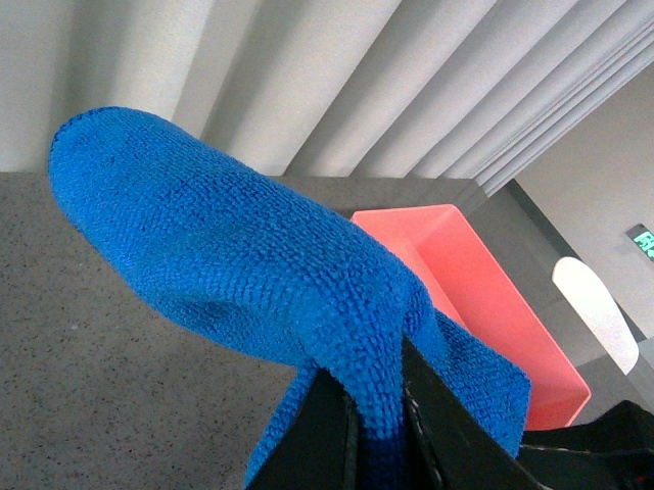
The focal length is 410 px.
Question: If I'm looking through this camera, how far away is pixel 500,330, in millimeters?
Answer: Roughly 627 millimeters from the viewpoint.

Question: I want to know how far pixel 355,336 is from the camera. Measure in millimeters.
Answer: Looks like 73 millimeters.

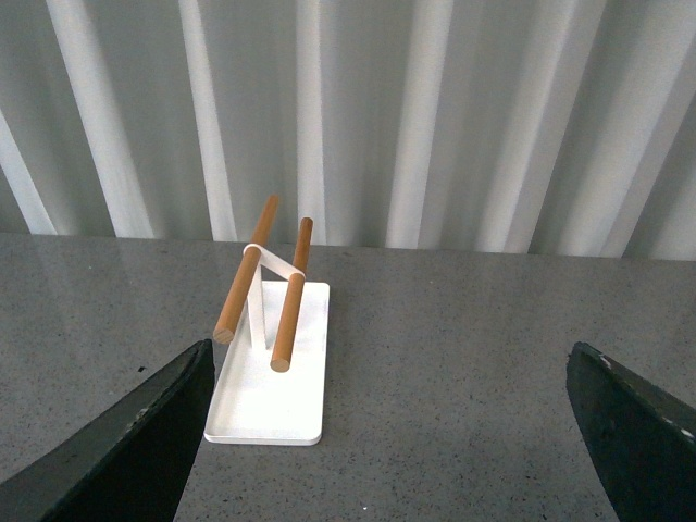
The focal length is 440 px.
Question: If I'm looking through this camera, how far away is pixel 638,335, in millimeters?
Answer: Roughly 550 millimeters from the viewpoint.

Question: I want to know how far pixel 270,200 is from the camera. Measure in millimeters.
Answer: Looks like 488 millimeters.

